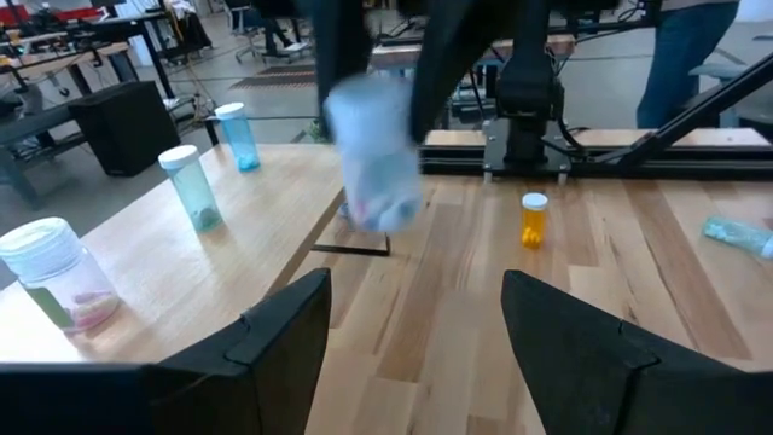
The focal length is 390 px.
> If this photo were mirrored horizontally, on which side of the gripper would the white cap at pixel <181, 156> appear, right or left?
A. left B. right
B
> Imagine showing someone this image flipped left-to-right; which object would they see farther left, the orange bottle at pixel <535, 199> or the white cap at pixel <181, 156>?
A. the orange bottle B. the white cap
A
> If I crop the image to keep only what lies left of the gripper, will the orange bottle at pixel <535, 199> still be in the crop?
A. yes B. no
B
